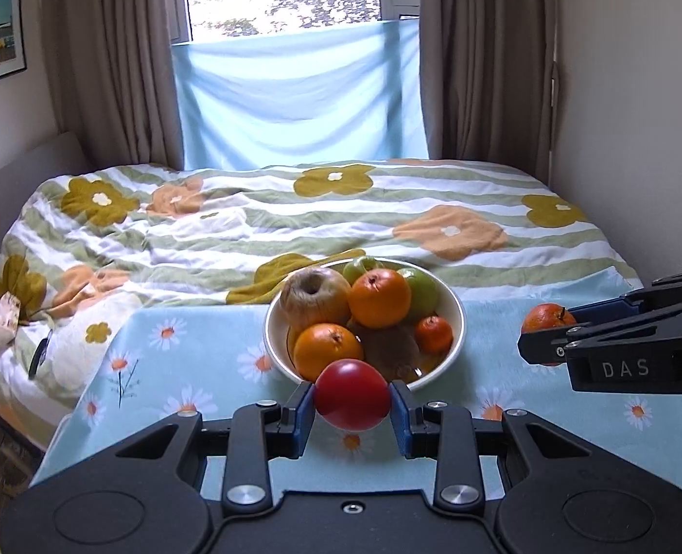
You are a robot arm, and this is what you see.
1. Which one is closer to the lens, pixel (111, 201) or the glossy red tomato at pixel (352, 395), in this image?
I'd say the glossy red tomato at pixel (352, 395).
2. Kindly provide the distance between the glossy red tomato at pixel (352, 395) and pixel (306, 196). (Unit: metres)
It comes to 1.024 meters.
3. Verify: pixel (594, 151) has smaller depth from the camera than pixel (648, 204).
Nope.
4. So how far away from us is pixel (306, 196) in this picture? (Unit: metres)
Its depth is about 1.106 meters.
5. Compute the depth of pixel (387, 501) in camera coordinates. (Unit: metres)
That's 0.058 meters.
